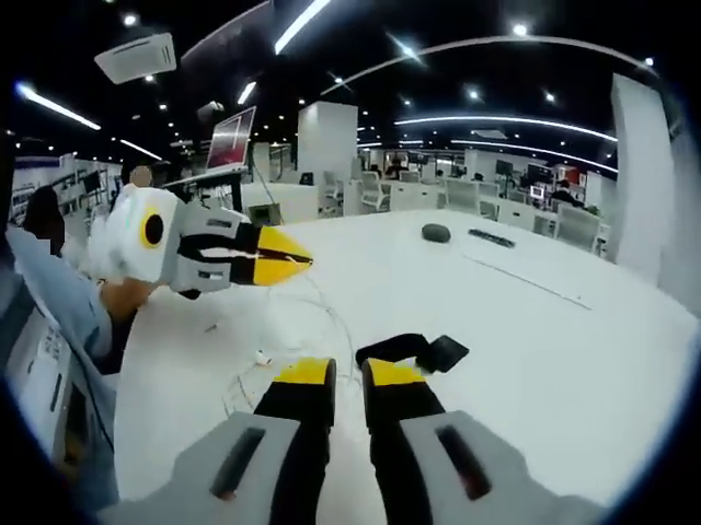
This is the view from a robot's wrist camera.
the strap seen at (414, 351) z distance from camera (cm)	18
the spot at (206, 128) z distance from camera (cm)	100
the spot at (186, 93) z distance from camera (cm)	245
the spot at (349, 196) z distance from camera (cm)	363
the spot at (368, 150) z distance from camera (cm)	520
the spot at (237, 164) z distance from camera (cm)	71
